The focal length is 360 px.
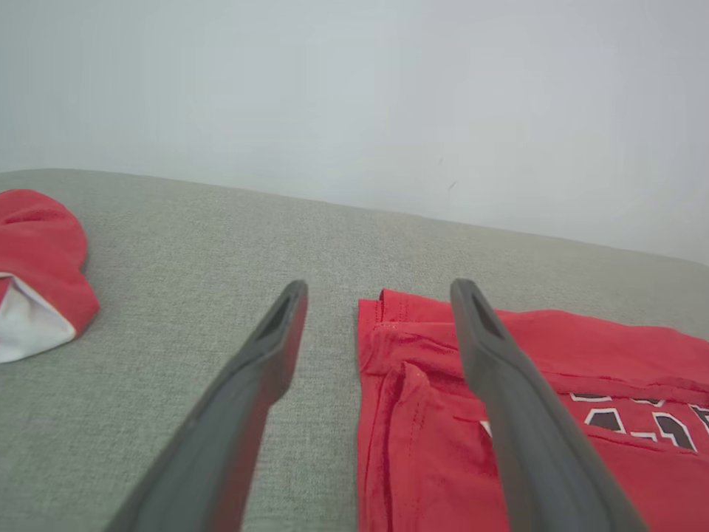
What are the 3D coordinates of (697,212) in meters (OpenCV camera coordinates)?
(0.688, -0.109, 0.656)

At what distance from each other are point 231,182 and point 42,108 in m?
0.267

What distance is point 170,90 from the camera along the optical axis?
1.666 feet

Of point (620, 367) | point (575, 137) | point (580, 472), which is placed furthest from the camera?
point (575, 137)

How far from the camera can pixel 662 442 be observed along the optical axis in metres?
0.202

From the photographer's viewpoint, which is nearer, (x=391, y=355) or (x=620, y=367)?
(x=391, y=355)

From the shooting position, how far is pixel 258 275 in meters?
0.273

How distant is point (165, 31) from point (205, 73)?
0.212 ft

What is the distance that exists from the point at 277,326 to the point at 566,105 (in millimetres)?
637

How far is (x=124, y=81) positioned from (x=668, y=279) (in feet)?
2.511

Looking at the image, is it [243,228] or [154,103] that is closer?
[243,228]

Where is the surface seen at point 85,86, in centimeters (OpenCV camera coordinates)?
(-36.6, -24.5, 49.7)

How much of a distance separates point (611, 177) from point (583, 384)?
55.2 centimetres

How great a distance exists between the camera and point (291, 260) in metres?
0.297

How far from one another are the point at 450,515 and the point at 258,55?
21.72 inches

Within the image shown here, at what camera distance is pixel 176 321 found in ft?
0.735

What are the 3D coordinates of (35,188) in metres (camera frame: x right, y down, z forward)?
(-0.320, -0.078, 0.364)

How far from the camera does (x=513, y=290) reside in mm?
319

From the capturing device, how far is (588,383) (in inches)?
8.69

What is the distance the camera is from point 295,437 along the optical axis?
0.581 ft

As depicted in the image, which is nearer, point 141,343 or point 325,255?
point 141,343

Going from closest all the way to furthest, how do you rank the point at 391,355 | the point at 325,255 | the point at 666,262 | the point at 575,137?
the point at 391,355 → the point at 325,255 → the point at 666,262 → the point at 575,137

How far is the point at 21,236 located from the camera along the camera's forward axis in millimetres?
206
